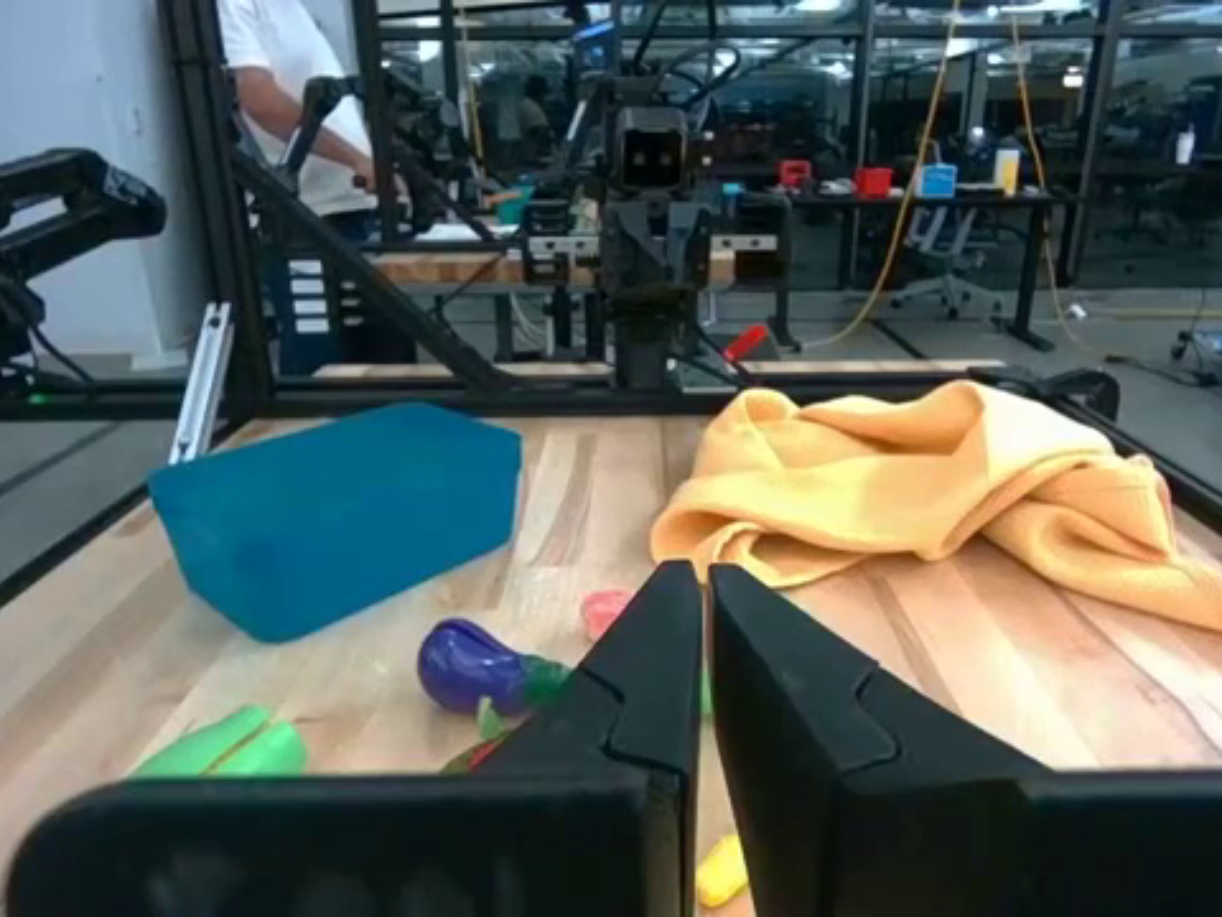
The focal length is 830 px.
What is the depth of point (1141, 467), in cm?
47.7
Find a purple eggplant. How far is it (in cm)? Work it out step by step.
Location: (474, 666)
Edges: (469, 713), (500, 646)
Size in pixels = √((500 - 469)² + (713 - 646)²) = 74 px
Actual size ≈ 3.1 cm
Distance = focal length × actual size / size in pixels = 830 × 3.1 / 74 = 34.8 cm
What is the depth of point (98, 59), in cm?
335.0
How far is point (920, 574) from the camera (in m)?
0.481
